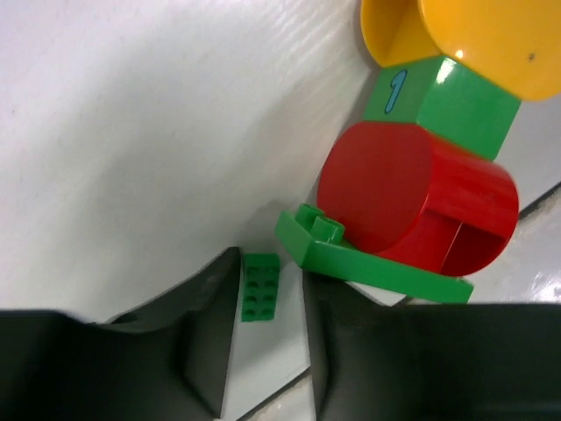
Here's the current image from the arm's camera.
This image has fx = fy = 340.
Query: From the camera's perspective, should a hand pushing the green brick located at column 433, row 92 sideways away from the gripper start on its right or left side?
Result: left
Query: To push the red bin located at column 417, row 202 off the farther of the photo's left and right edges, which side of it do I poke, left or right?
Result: right
